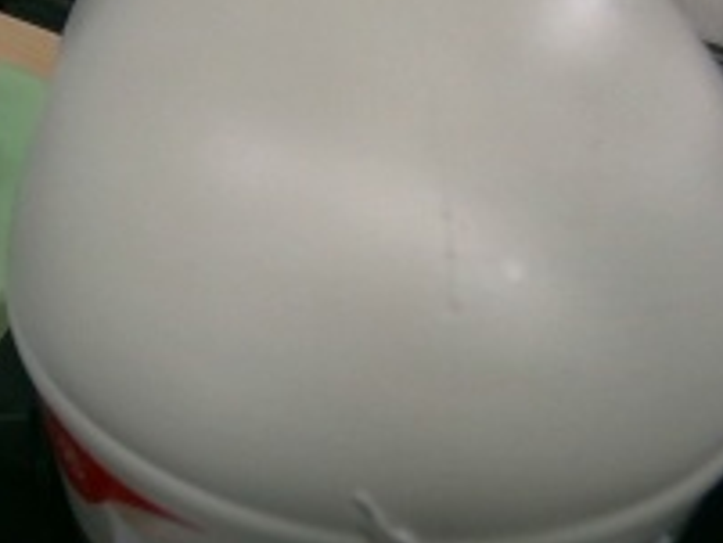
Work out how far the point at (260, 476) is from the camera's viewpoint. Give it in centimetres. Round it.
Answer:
roughly 5 cm
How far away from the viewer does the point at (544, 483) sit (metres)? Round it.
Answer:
roughly 0.06 m
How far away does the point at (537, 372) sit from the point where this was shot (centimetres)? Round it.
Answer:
roughly 6 cm
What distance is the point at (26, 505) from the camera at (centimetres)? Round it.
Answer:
roughly 7 cm
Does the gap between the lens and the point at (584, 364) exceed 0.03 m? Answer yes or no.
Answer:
yes
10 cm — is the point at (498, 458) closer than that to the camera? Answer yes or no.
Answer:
yes
